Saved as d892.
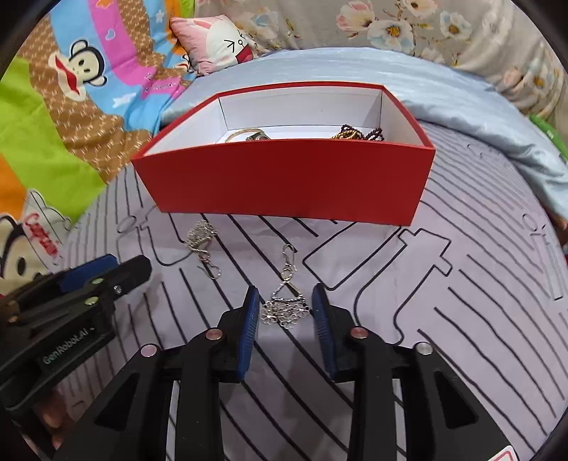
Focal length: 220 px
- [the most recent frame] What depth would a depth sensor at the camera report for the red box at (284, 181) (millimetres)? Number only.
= 139
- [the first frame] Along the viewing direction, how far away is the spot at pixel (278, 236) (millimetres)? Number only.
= 157
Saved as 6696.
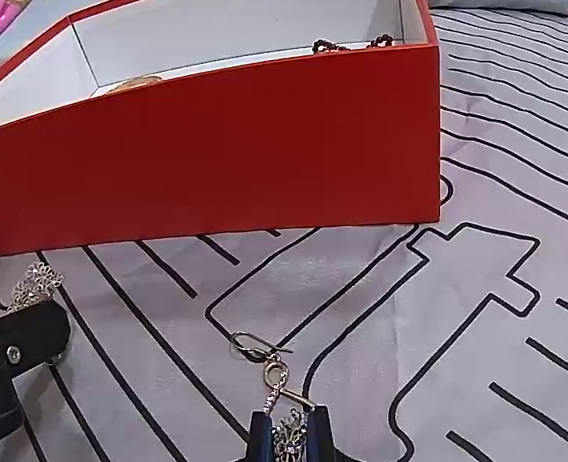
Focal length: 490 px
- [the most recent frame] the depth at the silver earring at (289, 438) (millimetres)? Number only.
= 121
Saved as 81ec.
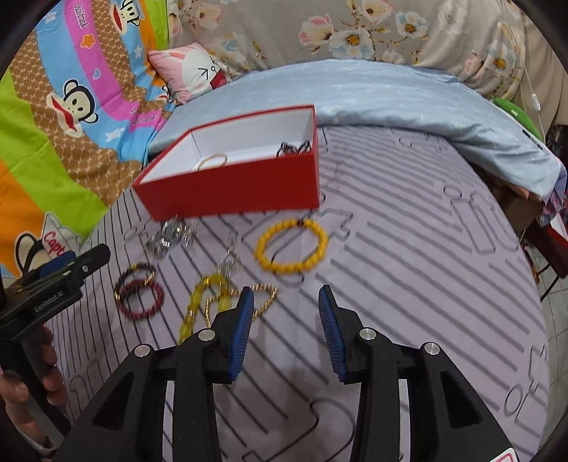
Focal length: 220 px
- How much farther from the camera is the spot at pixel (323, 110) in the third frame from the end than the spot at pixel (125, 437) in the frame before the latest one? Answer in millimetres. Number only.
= 121
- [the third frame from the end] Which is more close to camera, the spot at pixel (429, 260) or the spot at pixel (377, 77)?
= spot at pixel (429, 260)
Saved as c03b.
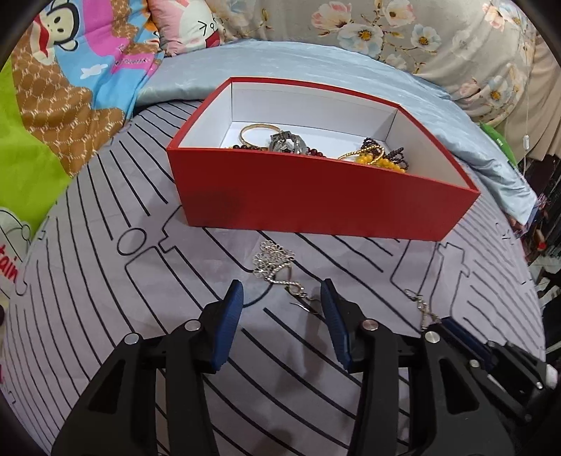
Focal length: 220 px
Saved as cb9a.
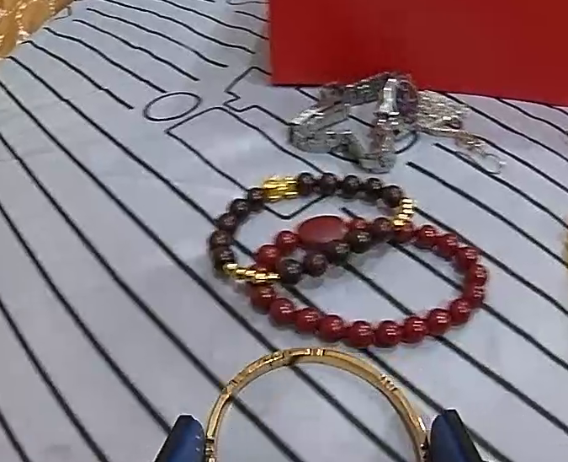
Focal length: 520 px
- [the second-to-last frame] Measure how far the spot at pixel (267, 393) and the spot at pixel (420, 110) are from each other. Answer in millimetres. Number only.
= 562
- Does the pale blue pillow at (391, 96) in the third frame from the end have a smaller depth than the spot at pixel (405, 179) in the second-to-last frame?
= No
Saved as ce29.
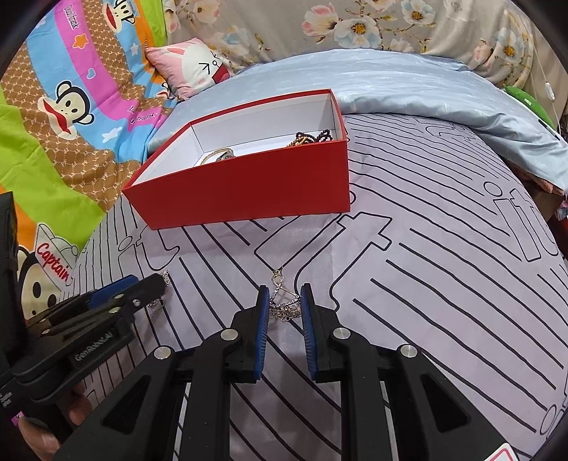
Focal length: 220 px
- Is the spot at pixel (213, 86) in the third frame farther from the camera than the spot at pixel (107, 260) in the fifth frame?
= Yes
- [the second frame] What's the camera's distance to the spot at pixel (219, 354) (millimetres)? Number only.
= 145
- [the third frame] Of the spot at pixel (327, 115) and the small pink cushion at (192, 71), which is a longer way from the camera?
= small pink cushion at (192, 71)
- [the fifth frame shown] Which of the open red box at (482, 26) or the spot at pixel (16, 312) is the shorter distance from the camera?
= spot at pixel (16, 312)
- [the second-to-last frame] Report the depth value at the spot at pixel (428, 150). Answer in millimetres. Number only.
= 201
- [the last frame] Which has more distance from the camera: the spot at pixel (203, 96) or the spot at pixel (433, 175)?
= spot at pixel (203, 96)
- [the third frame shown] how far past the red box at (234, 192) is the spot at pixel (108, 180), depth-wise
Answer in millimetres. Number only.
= 188
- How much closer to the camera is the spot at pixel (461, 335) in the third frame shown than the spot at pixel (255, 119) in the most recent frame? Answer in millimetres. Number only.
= 176
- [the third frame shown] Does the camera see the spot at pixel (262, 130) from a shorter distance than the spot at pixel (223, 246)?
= No
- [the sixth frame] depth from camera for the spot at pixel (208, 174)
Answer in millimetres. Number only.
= 162
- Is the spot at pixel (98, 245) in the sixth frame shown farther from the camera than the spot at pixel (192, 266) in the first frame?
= Yes
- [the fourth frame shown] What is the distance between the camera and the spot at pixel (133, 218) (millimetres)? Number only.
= 146
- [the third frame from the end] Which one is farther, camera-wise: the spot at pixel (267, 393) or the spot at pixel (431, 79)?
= spot at pixel (431, 79)
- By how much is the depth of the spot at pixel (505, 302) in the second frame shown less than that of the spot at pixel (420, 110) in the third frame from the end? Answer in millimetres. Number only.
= 231
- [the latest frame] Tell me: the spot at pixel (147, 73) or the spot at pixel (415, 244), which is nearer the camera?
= spot at pixel (415, 244)
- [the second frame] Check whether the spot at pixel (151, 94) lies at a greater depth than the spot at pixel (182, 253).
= No
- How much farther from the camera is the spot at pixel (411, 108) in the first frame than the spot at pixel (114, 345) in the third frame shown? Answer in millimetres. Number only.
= 96
